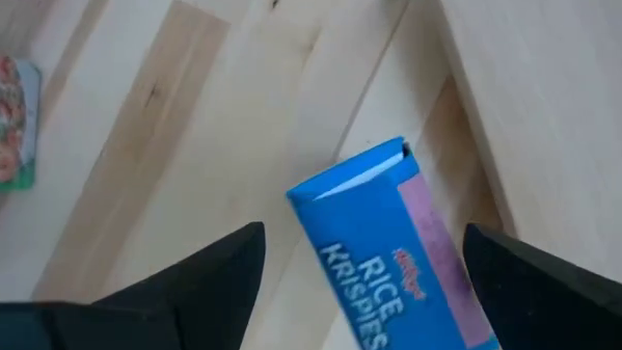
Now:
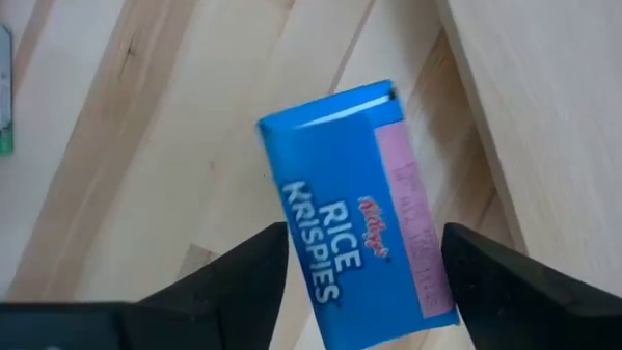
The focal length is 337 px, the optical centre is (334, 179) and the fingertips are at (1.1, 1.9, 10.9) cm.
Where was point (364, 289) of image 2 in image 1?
[410, 332]
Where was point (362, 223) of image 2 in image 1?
[399, 272]
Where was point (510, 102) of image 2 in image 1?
[517, 148]
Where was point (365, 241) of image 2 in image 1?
[404, 288]
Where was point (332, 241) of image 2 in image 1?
[375, 293]
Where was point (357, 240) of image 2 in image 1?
[397, 288]
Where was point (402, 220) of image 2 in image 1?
[434, 263]
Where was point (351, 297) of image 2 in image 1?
[399, 341]
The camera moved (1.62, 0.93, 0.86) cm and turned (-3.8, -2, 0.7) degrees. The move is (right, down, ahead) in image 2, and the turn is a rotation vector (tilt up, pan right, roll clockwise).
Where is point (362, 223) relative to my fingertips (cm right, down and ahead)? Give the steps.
Same point in image 1: (399, 272)
Lens distortion: small
Corrected for the turn = (399, 272) rotated by (3.8, 2, -0.7) degrees = (411, 248)
Parallax in x = 411 − 362 = 49 px
Pixels from centre = 411 − 334 = 77 px
Depth = (focal length × move right − pixels from centre × move ahead) / parallax = (337 × 1.62 − 77 × 0.86) / 49 = (545.94 − 66.22) / 49 = 479.72 / 49 = 9.8 cm
Right of the camera = (x − centre x) × depth / focal length = (362 − 334) × 9.8 / 337 = 0.8 cm
Down from the camera = (y − centre y) × depth / focal length = (223 − 179) × 9.8 / 337 = 1.3 cm
Offset = (right, down, depth) − fingertips = (0.8, 1.3, 9.8) − (1.1, 1.9, 10.9) = (-0.3, -0.6, -1.1) cm
Is that point where the fingertips would close? yes
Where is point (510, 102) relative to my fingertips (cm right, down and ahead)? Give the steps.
Same point in image 1: (517, 148)
Lens distortion: small
Corrected for the turn = (517, 148) rotated by (3.8, 2, -0.7) degrees = (534, 122)
Parallax in x = 534 − 510 = 24 px
Pixels from centre = 534 − 334 = 200 px
Depth = (focal length × move right − pixels from centre × move ahead) / parallax = (337 × 1.62 − 200 × 0.86) / 24 = (545.94 − 172) / 24 = 373.94 / 24 = 15.6 cm
Right of the camera = (x − centre x) × depth / focal length = (510 − 334) × 15.6 / 337 = 8.1 cm
Down from the camera = (y − centre y) × depth / focal length = (102 − 179) × 15.6 / 337 = -3.6 cm
Offset = (right, down, depth) − fingertips = (8.1, -3.6, 15.6) − (1.1, 1.9, 10.9) = (7.0, -5.5, 4.7) cm
Is that point where the fingertips would close? no
